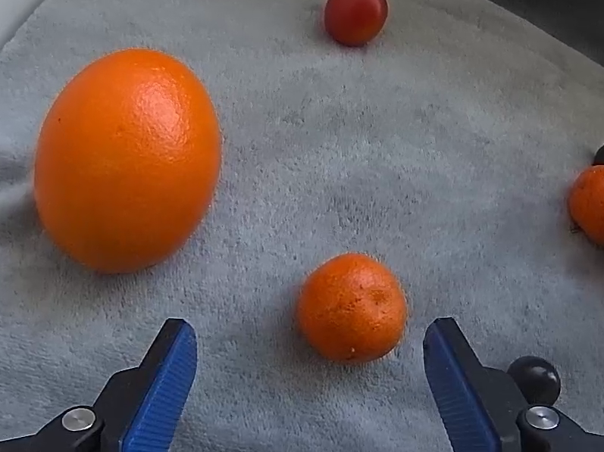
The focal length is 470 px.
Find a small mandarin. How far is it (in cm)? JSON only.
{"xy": [352, 307], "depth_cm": 14.1}
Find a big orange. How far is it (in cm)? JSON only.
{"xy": [127, 158], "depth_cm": 12.1}
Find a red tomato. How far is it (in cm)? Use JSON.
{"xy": [356, 12], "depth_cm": 21.1}
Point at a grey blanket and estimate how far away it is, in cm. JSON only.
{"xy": [320, 173], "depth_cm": 19.1}
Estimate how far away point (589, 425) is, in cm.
16.4
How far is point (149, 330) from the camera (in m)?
0.148
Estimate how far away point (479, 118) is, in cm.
22.2
